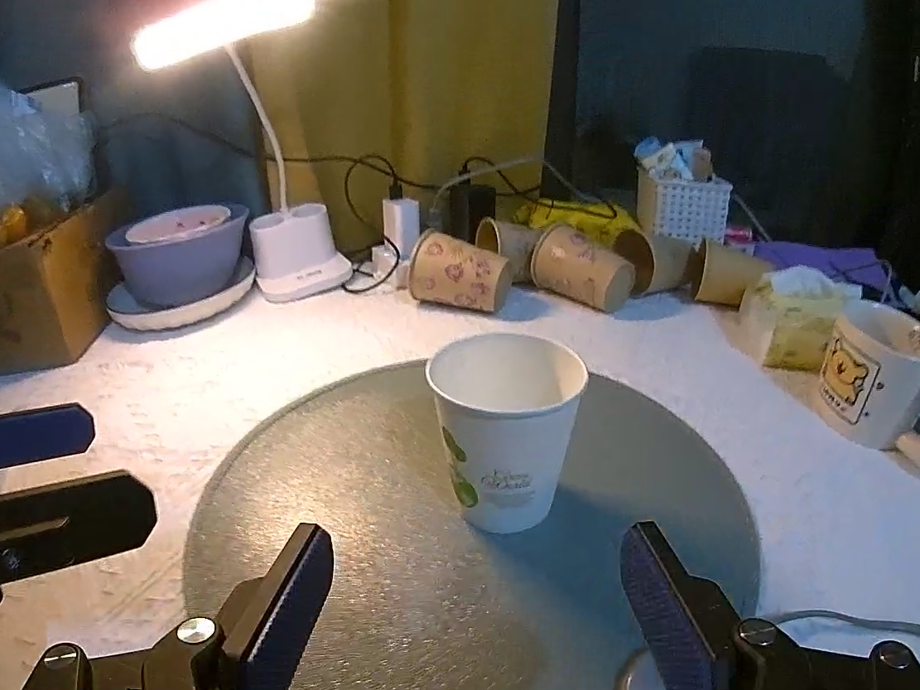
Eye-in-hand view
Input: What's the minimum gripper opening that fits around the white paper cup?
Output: Around 2.4 inches
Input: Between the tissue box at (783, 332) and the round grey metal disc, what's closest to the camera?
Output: The round grey metal disc
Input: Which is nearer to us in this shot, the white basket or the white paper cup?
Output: The white paper cup
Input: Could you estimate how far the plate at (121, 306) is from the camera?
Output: Around 17.4 inches
